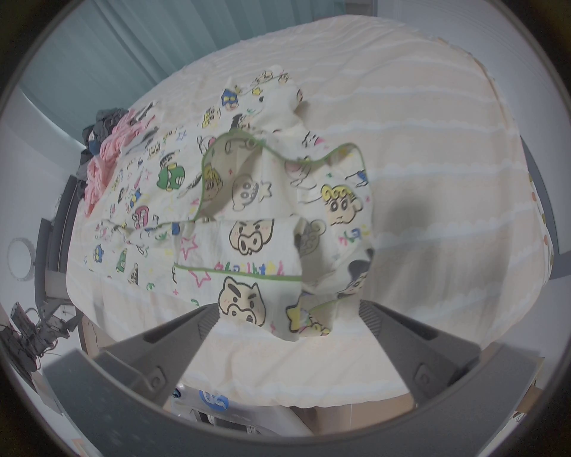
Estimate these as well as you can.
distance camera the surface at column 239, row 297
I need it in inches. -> 4.7 in
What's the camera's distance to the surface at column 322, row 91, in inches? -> 7.8 in
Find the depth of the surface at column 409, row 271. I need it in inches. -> 4.7 in
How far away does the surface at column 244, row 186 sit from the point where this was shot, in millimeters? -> 184 mm
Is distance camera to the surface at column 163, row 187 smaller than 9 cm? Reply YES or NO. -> NO
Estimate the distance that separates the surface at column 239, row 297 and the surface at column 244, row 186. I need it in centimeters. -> 12.8 cm
